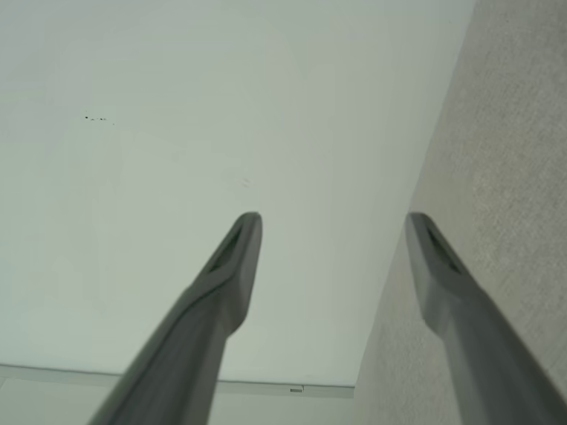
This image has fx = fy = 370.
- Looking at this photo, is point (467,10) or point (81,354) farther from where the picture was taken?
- Point (81,354).
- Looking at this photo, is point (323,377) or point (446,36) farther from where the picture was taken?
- Point (323,377).
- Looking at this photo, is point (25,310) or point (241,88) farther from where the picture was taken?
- Point (25,310).
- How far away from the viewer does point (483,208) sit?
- Approximately 24.9cm.
